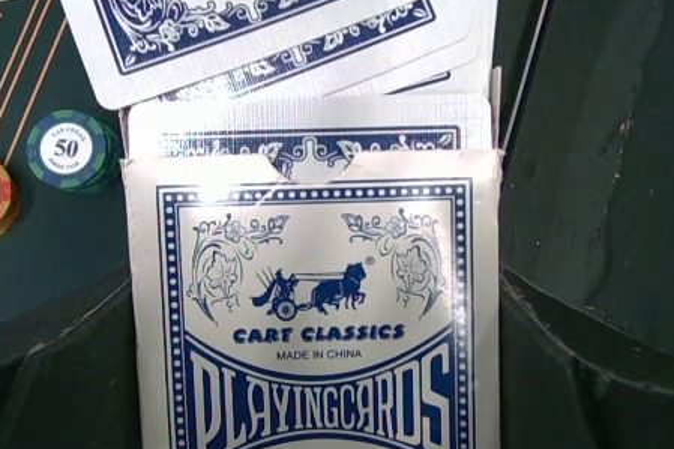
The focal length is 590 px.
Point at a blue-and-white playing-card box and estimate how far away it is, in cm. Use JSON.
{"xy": [315, 320], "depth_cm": 10.1}
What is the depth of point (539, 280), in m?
0.331
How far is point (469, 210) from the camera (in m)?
0.102
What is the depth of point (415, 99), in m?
0.101
